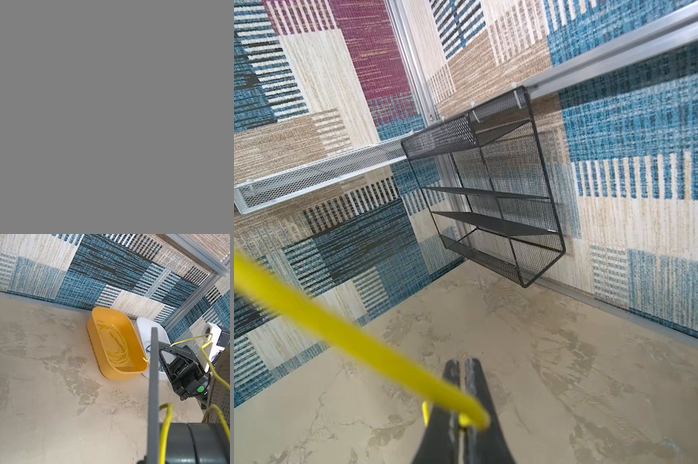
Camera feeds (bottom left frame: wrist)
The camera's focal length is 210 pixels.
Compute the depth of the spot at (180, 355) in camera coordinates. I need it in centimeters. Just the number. 39.7
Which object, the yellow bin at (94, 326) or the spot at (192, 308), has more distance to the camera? spot at (192, 308)
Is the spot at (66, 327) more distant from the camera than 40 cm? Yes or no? yes
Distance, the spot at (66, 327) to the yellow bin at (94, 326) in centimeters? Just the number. 8.6
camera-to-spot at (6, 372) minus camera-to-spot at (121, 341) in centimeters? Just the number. -25.9
